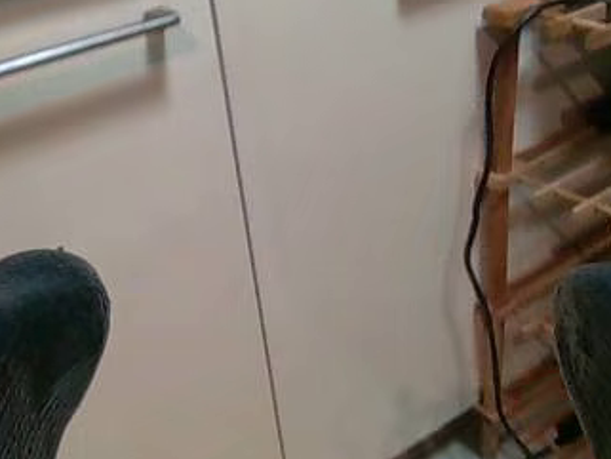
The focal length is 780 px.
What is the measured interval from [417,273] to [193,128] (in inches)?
13.50

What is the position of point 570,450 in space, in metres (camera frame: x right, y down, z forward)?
(0.317, 0.266, 0.954)

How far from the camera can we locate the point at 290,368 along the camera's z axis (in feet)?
2.634

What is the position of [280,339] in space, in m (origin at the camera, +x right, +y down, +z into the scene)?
(-0.026, 0.110, 0.778)

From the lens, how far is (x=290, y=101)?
666 millimetres

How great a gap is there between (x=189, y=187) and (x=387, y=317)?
1.030ft

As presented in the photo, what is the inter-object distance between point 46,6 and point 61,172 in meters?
0.122

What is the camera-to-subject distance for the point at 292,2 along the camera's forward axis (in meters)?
0.628

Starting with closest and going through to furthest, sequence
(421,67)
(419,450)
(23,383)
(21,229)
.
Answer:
(23,383), (21,229), (421,67), (419,450)

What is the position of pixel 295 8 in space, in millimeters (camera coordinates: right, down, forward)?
(-9, -181, 632)

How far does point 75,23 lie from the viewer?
0.531 m

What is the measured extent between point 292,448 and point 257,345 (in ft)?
0.534

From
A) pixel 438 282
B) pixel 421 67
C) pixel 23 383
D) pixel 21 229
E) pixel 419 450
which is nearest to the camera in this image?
pixel 23 383

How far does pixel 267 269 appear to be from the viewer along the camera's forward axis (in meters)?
0.729

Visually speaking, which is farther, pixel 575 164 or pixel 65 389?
pixel 575 164

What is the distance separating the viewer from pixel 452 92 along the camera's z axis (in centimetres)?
77.4

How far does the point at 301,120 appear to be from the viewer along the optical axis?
2.237 ft

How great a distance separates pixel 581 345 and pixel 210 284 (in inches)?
24.00

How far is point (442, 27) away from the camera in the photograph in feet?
2.403

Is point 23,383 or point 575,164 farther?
point 575,164

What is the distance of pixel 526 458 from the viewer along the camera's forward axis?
0.989m

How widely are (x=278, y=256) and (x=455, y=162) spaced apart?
224 mm
